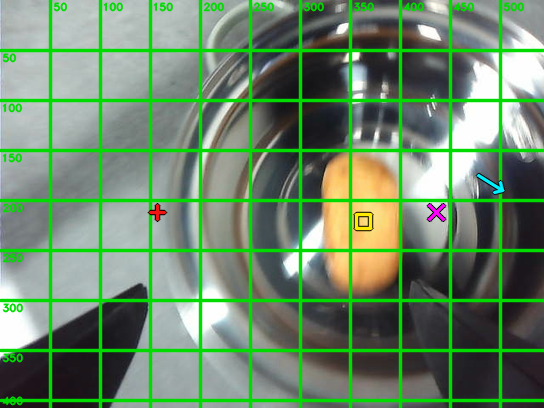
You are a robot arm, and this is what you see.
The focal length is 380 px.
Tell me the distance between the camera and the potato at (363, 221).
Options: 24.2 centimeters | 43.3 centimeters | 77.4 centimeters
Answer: 24.2 centimeters
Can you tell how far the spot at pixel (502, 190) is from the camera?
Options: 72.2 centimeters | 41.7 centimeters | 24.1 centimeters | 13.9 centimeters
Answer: 24.1 centimeters
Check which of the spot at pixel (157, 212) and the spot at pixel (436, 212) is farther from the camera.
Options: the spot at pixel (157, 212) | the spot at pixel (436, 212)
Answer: the spot at pixel (157, 212)
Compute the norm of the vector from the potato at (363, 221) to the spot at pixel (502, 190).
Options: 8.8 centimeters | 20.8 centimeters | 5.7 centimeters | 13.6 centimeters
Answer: 8.8 centimeters
